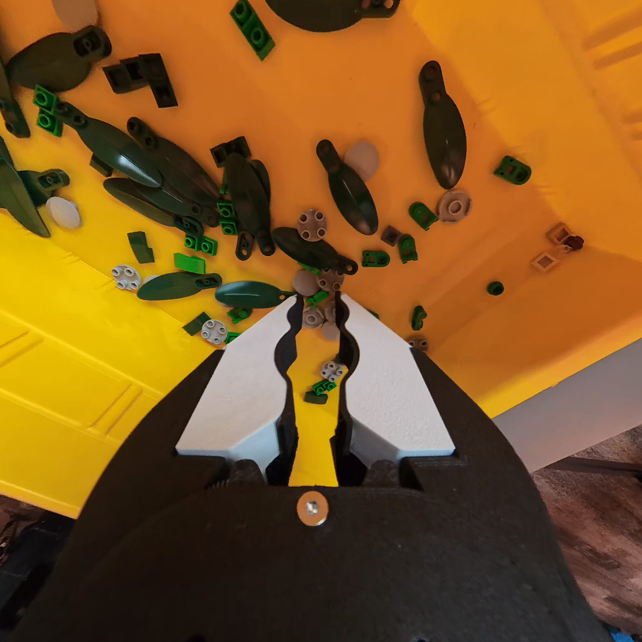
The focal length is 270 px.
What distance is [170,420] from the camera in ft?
0.233

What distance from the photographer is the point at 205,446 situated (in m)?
0.065

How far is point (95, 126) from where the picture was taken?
4.54 inches

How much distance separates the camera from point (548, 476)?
1.374 meters

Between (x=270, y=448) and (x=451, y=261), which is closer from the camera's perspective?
(x=270, y=448)

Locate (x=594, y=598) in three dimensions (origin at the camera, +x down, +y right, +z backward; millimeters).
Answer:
(2237, 2199, -2170)

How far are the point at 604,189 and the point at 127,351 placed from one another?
218mm

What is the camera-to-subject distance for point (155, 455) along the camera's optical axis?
0.063 meters

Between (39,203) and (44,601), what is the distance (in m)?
0.173

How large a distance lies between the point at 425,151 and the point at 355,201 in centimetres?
3.7

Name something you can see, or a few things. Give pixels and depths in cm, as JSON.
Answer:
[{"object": "yellow tray", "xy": [486, 104], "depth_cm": 10.8}]

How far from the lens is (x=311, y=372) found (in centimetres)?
18.9

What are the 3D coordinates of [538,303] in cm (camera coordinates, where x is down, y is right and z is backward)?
(-0.9, 11.0, -13.7)

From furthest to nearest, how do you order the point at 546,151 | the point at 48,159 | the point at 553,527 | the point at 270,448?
1. the point at 553,527
2. the point at 48,159
3. the point at 546,151
4. the point at 270,448

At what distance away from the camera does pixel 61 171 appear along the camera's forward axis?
4.98 inches

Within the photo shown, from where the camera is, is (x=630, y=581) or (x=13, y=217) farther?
(x=630, y=581)

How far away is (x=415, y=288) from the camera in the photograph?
154 mm

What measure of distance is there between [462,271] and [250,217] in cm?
11.5
